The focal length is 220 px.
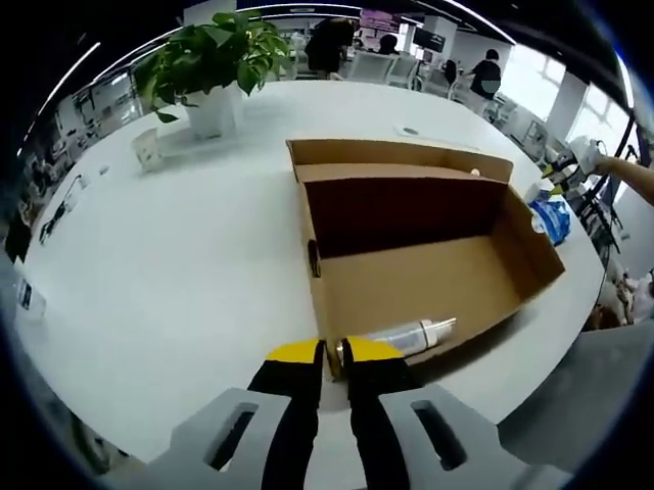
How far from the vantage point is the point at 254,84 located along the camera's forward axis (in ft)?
0.932

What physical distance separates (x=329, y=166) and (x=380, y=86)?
832mm

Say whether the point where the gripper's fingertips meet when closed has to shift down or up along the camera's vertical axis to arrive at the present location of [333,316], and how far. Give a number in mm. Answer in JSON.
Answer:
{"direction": "down", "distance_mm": 21}

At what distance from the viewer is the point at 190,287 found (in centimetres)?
20.3

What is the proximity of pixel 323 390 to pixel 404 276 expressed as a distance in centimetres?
14.7

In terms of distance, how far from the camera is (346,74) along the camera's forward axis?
1.597 meters

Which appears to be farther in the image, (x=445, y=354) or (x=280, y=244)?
(x=280, y=244)

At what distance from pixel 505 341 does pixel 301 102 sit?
0.733 metres

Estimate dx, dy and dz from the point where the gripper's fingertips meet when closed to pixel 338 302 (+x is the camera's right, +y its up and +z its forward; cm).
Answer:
(0.6, -0.9, 8.4)

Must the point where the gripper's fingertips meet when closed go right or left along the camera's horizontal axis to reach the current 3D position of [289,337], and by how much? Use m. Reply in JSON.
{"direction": "left", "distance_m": 0.040}

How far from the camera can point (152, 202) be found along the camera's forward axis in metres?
0.276

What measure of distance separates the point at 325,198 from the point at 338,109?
0.473 meters

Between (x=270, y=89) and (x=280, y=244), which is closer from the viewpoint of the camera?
(x=280, y=244)

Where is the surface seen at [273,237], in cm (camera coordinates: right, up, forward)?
(-7.4, 0.7, 25.3)

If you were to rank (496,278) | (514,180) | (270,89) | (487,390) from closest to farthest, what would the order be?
(487,390)
(496,278)
(514,180)
(270,89)

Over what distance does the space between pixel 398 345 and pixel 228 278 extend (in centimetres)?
18.5

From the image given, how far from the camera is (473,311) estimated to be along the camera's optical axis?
20.7 cm

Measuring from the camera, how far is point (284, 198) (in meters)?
0.292

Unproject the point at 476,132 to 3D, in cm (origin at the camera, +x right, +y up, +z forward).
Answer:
(53.4, 41.6, 60.4)

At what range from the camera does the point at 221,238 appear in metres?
0.245

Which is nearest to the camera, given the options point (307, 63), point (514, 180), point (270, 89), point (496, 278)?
point (496, 278)

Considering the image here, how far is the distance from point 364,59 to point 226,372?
87.05 inches

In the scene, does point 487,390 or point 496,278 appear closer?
point 487,390

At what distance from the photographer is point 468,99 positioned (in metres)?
2.401

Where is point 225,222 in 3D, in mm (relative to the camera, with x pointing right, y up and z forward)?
(-145, 28, 260)

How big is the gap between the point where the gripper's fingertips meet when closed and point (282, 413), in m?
0.076

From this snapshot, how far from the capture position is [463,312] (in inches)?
8.12
